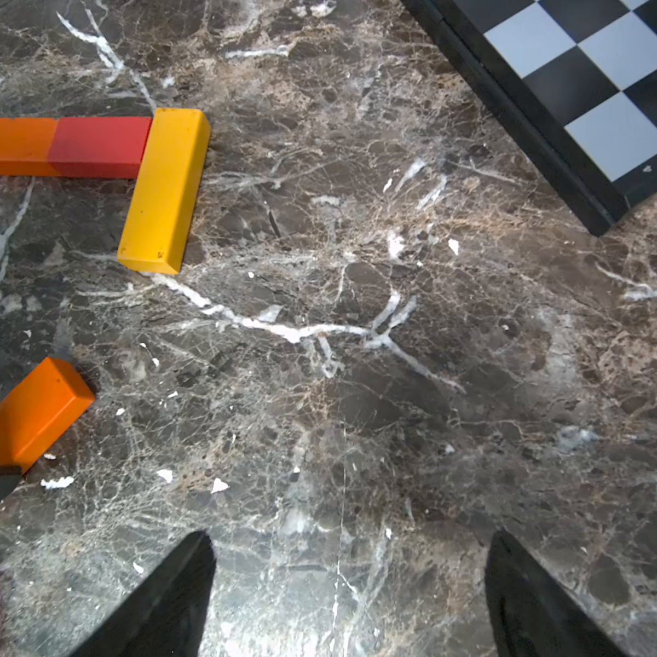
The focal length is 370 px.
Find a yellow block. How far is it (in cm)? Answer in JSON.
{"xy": [165, 190], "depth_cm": 20.4}
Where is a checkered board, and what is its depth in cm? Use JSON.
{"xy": [649, 85], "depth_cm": 17.2}
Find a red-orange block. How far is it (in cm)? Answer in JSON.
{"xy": [100, 147], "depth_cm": 21.6}
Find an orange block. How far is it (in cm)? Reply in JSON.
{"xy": [23, 423], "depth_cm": 18.1}
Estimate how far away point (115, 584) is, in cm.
17.4
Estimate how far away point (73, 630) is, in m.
0.172
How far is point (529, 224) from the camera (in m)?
0.194
